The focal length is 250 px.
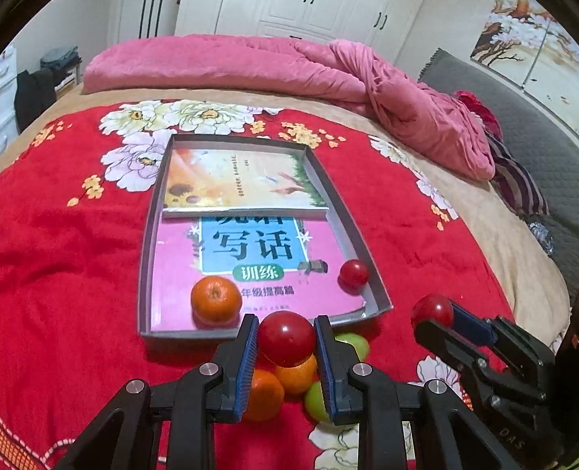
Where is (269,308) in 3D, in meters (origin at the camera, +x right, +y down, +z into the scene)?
(-0.018, 0.067, 0.219)

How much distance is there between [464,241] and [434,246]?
0.104m

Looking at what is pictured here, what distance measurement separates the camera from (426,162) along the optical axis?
2.108ft

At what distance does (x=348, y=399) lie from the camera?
0.207ft

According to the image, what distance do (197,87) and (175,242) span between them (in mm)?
559

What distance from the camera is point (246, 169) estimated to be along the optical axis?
13.45 inches

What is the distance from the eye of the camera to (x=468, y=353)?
104 millimetres

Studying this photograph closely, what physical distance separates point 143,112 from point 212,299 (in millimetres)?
423

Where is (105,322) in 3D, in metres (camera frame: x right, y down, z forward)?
(-0.161, 0.072, 0.163)

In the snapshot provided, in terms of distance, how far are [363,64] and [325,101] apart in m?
0.232

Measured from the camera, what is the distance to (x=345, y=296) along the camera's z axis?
25.2 cm

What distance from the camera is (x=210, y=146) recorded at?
353mm

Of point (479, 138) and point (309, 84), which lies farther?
point (479, 138)

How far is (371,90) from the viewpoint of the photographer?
692mm

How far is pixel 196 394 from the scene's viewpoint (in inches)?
2.40

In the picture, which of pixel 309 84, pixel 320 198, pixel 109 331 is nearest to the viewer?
pixel 109 331

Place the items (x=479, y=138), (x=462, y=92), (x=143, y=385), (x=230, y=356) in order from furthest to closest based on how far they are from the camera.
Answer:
(x=462, y=92), (x=479, y=138), (x=230, y=356), (x=143, y=385)

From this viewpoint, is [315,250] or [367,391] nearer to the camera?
[367,391]

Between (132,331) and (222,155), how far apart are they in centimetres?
27.2

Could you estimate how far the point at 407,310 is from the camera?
0.261 m

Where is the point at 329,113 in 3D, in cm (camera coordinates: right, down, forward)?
(11.4, -35.8, 65.6)

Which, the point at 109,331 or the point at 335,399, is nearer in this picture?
the point at 335,399

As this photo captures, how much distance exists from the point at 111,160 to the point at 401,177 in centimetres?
51.5
